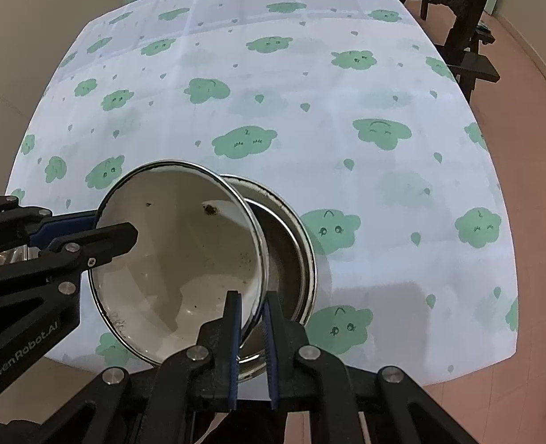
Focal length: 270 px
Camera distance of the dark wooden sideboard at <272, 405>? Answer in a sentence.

I can't answer that: there isn't a dark wooden sideboard in the photo.

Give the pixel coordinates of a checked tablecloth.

I can't see the checked tablecloth here.

